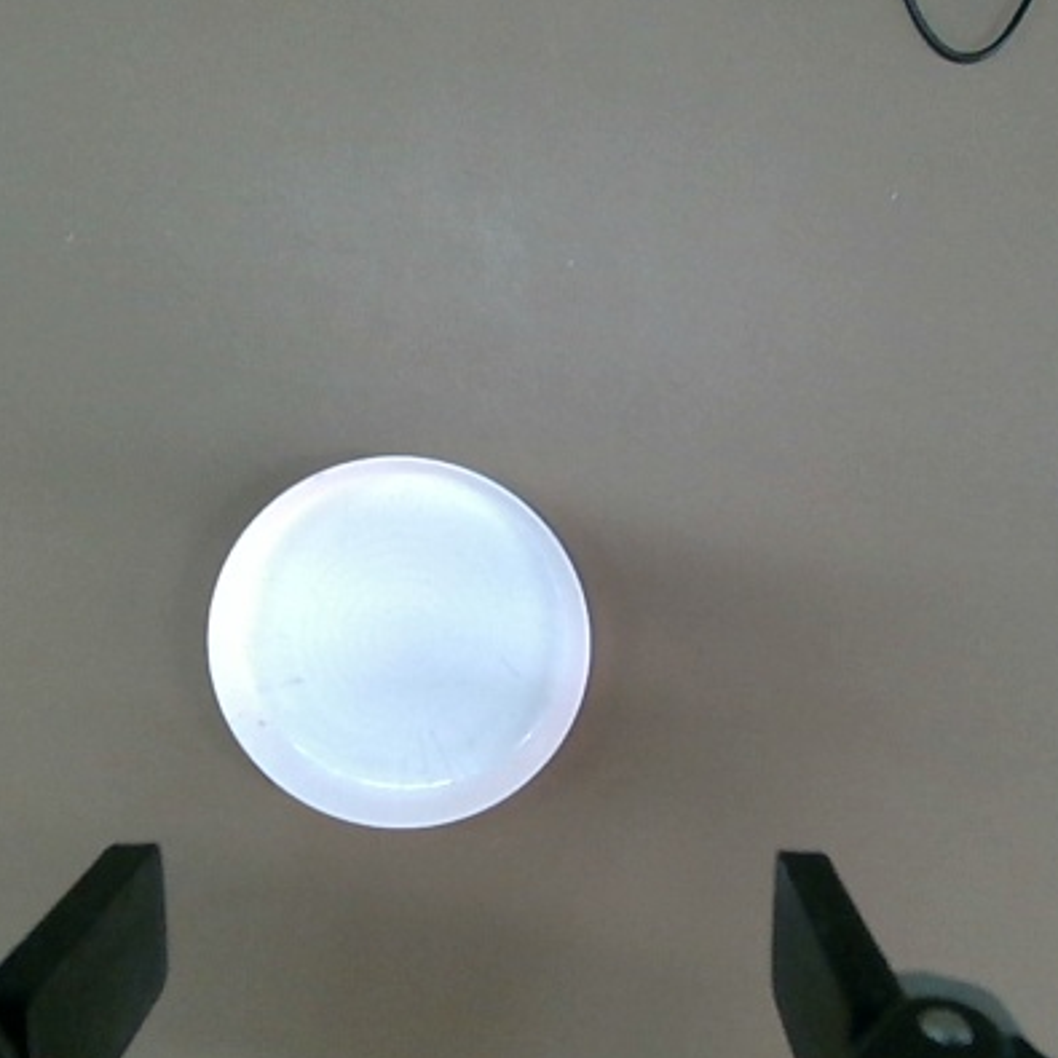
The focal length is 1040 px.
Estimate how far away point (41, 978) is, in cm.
11.4
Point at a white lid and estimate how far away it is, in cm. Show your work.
Location: (400, 614)
Edge pixels: (210, 642), (587, 642)
Span in the image = 587 - 210 = 377 px
Real span ≈ 18.4 cm
Depth = focal length × real span / span in the image = 1040 × 18.4 / 377 = 50.8 cm
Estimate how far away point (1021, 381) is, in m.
0.513
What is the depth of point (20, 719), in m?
0.523
